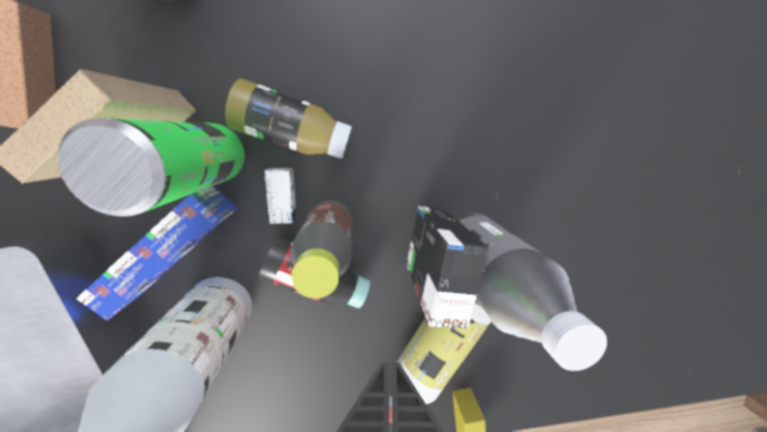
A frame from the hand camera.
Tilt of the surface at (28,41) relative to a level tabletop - 90°
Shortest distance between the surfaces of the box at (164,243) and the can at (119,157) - 0.006 metres
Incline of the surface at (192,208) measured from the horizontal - 0°
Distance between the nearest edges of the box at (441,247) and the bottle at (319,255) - 0.066 metres
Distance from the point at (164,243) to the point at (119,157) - 0.130 metres
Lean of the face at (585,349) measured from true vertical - 90°
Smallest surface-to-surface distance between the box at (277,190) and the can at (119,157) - 0.024 metres
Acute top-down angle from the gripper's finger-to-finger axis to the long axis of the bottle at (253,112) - 20°
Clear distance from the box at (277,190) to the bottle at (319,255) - 0.012 metres
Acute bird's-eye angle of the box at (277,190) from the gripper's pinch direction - 88°
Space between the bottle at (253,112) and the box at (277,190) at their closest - 0.021 metres
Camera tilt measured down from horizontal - 73°
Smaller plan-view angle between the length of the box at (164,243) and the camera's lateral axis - 40°
